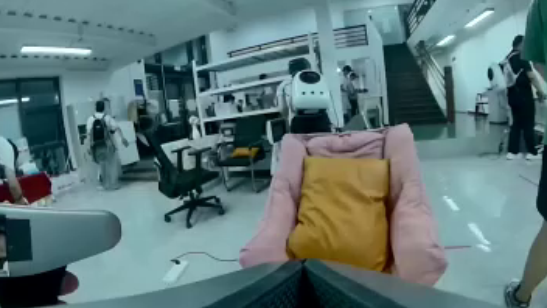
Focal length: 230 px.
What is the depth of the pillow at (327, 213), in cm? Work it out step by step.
Actual size ≈ 33.5 cm
Endpoints: (296, 213), (385, 215)
Size in pixels = √((385 - 296)² + (215 - 213)²) = 89 px
Distance from the camera = focal length × actual size / size in pixels = 230 × 33.5 / 89 = 86.6 cm
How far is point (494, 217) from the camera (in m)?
1.571
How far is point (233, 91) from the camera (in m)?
3.543
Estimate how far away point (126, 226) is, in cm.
215.8
